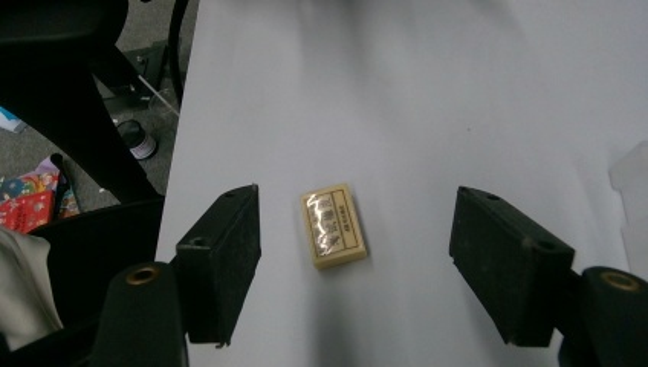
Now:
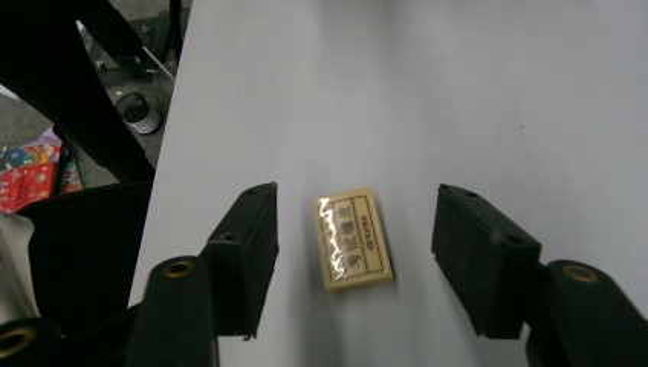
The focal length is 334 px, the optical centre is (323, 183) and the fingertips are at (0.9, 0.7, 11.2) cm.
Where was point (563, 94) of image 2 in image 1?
[502, 102]
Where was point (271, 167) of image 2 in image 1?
[264, 172]
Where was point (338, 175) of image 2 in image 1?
[320, 175]
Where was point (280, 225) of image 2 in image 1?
[262, 226]
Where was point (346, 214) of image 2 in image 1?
[327, 205]
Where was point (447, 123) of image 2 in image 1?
[409, 130]
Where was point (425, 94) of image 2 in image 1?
[390, 107]
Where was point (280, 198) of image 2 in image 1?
[262, 199]
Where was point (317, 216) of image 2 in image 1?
[304, 207]
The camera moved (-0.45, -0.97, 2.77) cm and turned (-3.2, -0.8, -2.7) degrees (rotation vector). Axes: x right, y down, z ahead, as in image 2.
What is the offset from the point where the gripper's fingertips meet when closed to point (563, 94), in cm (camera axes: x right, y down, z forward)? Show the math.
Match in image 1: (502, 102)
Lens distortion: small
Without the rotation = (502, 102) rotated by (3.2, 0.8, 2.7) degrees = (515, 90)
Shift in x = 515 - 563 = -48 px
Pixels from centre = 515 - 323 = 192 px
Depth = (focal length * move right - pixels from centre * move ahead) / shift = (334 * (-0.45) - 192 * 2.77) / (-48) = (-150.3 - 531.84) / (-48) = -682.14 / (-48) = 14.2 cm
Right of the camera = (x - centre x) * depth / focal length = (563 - 323) * 14.2 / 334 = 10.2 cm
Down from the camera = (y - centre y) * depth / focal length = (94 - 183) * 14.2 / 334 = -3.8 cm
From the fingertips = (right, down, depth) - fingertips = (10.2, -3.8, 14.2) - (0.9, 0.7, 11.2) = (9.3, -4.5, 3.0) cm
Between the fingers? no
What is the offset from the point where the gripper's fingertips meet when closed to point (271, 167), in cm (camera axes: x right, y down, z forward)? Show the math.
Match in image 1: (264, 172)
Lens distortion: small
Without the rotation = (264, 172) rotated by (3.2, 0.8, 2.7) degrees = (270, 151)
Shift in y = 151 - 167 = -16 px
Pixels from centre = 151 - 183 = -32 px
Depth = (focal length * move down - pixels from centre * move ahead) / shift = (334 * (-0.97) - (-32) * 2.77) / (-16) = (-323.98 - (-88.64)) / (-16) = -235.34 / (-16) = 14.7 cm
Right of the camera = (x - centre x) * depth / focal length = (271 - 323) * 14.7 / 334 = -2.3 cm
Down from the camera = (y - centre y) * depth / focal length = (167 - 183) * 14.7 / 334 = -0.7 cm
From the fingertips = (right, down, depth) - fingertips = (-2.3, -0.7, 14.7) - (0.9, 0.7, 11.2) = (-3.2, -1.4, 3.5) cm
Between the fingers? no
